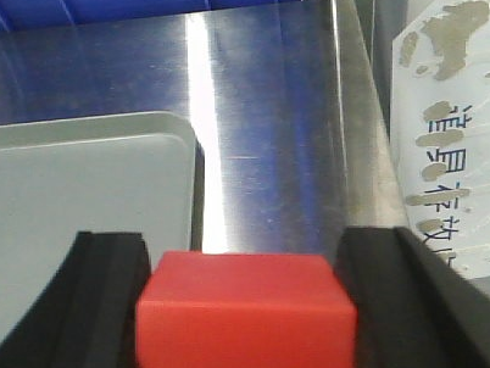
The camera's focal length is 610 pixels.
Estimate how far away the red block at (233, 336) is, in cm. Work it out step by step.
Real span: about 3.3 cm
Opposite edges: (137, 336), (355, 336)
Span in the image = 355 - 137 = 218 px
Depth = focal length * real span / span in the image = 610 * 3.3 / 218 = 9.2 cm
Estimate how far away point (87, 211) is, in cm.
41.2
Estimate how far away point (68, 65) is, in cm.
53.5
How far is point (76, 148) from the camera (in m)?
0.457
